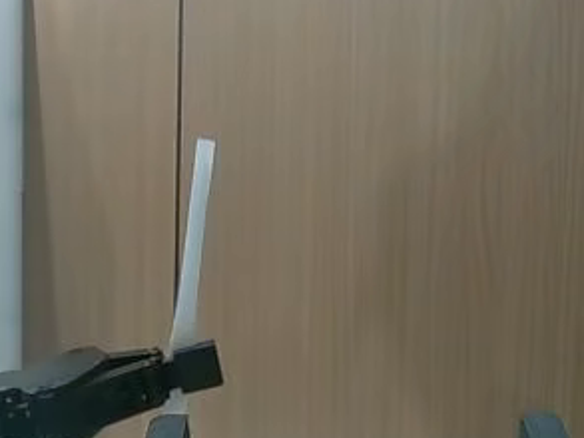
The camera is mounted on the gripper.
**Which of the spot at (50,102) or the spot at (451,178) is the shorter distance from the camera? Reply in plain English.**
The spot at (451,178), it seems.

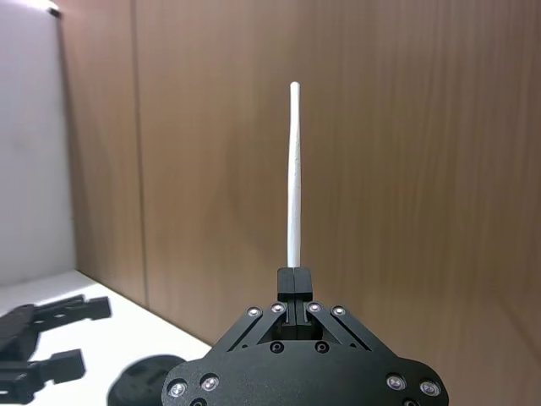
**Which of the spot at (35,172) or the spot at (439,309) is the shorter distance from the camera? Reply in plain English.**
The spot at (439,309), it seems.

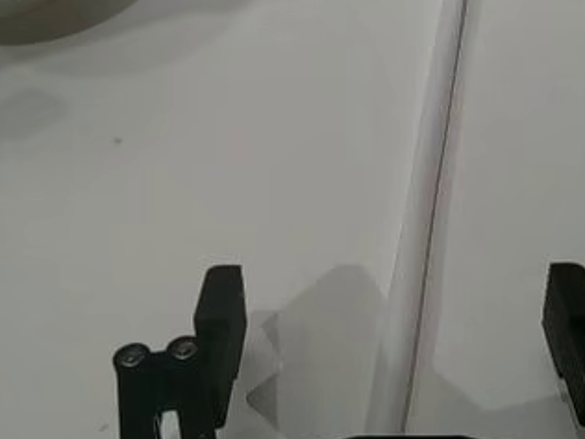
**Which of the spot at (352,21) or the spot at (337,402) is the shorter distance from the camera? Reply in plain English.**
The spot at (337,402), it seems.

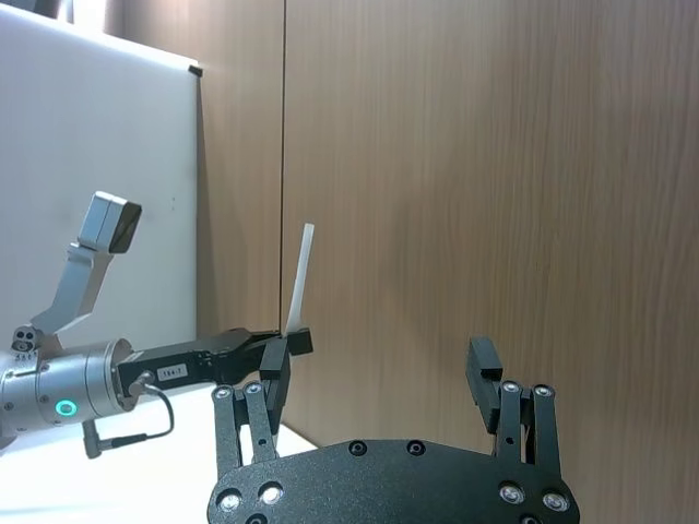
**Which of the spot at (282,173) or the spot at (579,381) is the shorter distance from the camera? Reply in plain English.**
The spot at (579,381), it seems.

